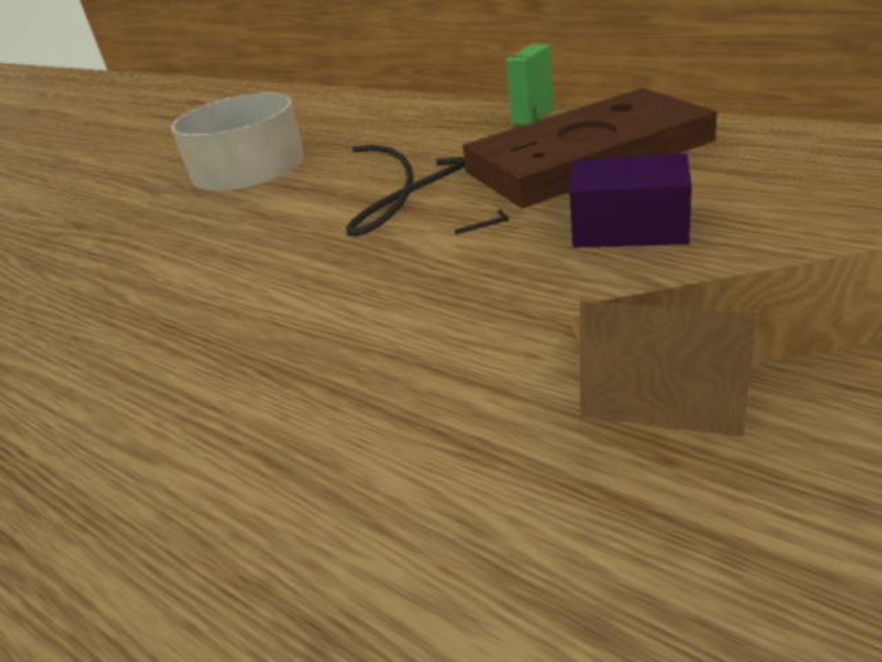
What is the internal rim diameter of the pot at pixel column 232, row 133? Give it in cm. 9.9
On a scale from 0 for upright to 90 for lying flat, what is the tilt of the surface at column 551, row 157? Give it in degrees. 90
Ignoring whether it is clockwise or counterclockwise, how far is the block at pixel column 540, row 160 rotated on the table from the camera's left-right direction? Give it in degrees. 25
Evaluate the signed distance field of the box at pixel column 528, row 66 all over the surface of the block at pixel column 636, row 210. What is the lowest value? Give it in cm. 17.9
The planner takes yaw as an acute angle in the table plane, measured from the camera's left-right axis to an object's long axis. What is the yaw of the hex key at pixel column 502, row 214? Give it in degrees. 16
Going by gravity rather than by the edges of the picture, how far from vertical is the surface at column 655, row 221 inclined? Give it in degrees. 0
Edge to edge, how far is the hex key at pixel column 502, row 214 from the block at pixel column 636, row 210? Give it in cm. 4.4
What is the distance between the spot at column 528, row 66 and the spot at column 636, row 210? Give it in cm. 24.0
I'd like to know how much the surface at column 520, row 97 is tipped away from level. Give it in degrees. 90
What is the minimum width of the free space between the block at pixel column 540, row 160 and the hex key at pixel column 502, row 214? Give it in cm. 1.3
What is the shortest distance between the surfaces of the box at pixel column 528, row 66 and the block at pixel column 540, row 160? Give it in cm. 5.0
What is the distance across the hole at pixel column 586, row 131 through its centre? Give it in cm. 4.3
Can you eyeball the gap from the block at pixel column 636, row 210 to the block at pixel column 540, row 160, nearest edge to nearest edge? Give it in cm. 3.1
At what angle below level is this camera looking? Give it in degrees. 34
